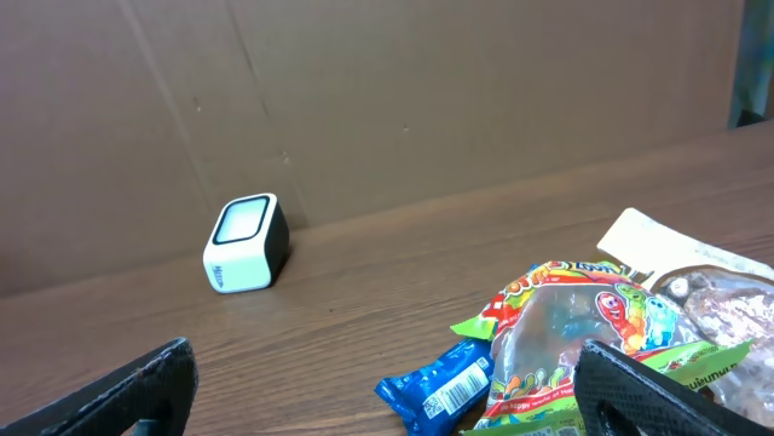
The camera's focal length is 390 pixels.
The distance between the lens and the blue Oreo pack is 259mm.
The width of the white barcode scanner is 109mm.
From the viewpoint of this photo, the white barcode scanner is 499mm away.
